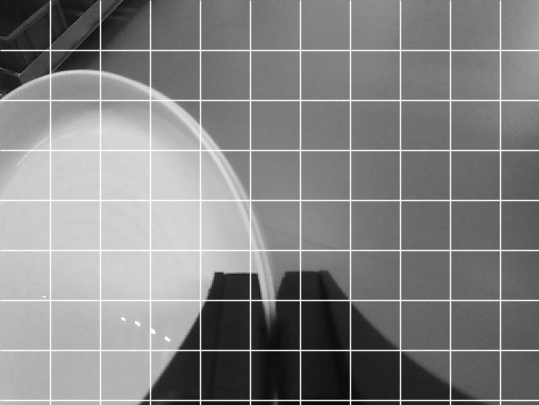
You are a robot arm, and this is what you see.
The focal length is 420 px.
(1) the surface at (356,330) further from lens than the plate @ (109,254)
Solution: No.
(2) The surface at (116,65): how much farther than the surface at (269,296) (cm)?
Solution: How much farther the surface at (116,65) is than the surface at (269,296) from the camera: 209.2 cm.
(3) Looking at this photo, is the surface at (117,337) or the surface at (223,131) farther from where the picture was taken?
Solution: When the surface at (117,337) and the surface at (223,131) are compared by camera distance, the farther is the surface at (223,131).
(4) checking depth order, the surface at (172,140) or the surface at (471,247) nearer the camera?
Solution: Out of the surface at (172,140) and the surface at (471,247), closest to the camera is the surface at (172,140).
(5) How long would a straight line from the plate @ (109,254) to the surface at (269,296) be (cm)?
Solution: The straight-line distance between the plate @ (109,254) and the surface at (269,296) is 9.3 cm.
